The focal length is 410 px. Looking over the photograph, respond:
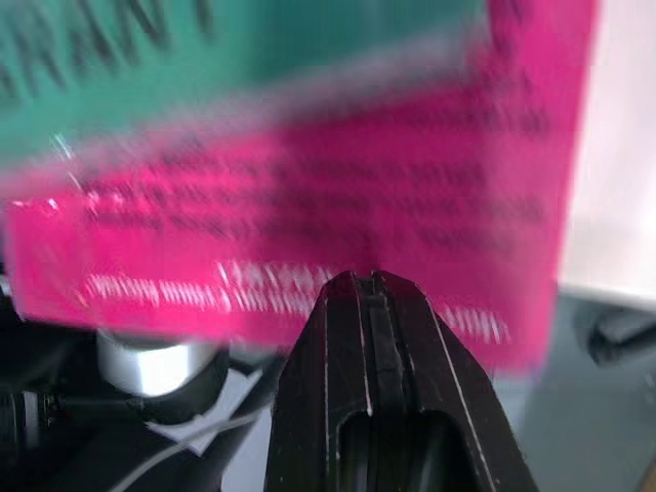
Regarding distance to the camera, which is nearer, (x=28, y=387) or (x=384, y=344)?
(x=384, y=344)

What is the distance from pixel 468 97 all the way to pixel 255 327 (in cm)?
8.0

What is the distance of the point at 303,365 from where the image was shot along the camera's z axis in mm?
65

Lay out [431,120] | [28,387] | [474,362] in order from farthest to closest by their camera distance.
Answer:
[28,387]
[431,120]
[474,362]

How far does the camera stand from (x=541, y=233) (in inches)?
3.88

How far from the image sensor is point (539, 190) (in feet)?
0.318

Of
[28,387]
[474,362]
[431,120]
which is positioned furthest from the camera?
[28,387]

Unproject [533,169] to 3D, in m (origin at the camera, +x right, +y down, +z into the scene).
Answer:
(0.050, -0.018, 0.095)

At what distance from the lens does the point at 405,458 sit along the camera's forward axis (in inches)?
2.37

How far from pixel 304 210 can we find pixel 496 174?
48mm

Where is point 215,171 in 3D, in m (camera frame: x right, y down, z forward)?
(-0.030, -0.020, 0.112)

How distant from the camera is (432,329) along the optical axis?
7.0 centimetres

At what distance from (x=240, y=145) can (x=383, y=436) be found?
3.16 inches

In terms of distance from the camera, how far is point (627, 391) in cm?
82.3

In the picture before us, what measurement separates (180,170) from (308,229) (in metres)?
0.041

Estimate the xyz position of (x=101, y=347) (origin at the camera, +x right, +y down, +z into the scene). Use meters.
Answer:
(-0.171, 0.079, 0.310)

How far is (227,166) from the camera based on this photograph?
11.1cm

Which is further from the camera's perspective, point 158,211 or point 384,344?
point 158,211

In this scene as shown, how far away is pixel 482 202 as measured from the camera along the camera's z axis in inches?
3.81

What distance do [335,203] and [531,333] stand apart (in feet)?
0.193

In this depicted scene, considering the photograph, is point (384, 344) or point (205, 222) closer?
point (384, 344)

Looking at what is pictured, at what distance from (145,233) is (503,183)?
10.1 centimetres

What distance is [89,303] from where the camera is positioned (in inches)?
5.22
